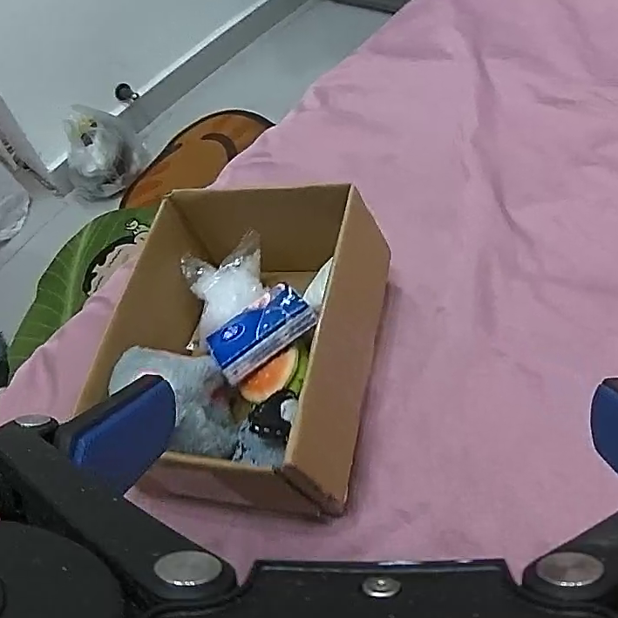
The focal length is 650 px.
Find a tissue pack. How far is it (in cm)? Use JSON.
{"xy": [262, 330], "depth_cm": 40.6}
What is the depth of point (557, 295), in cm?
43.2
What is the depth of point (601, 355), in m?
0.39
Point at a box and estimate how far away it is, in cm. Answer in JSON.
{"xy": [354, 339], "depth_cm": 39.2}
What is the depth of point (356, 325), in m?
0.40
